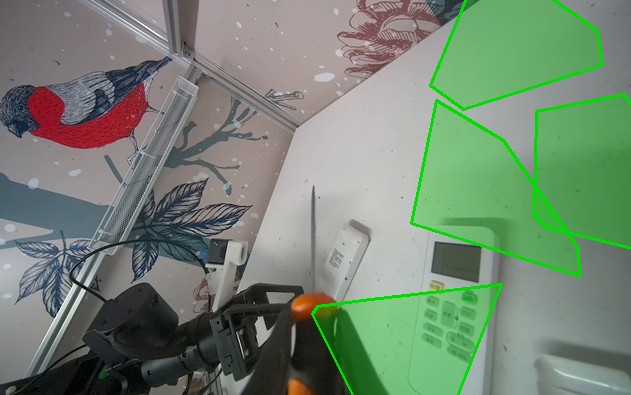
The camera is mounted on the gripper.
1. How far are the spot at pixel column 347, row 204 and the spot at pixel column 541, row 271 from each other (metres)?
0.240 m
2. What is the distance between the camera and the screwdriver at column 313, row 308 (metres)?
0.087 m
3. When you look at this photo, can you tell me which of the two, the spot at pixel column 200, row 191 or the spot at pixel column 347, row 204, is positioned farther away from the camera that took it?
the spot at pixel column 200, row 191
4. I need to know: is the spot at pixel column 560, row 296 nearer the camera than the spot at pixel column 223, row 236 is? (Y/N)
Y
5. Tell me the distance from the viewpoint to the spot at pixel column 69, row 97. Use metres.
0.565 m
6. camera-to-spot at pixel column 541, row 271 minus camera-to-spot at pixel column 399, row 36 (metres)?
-0.261 m
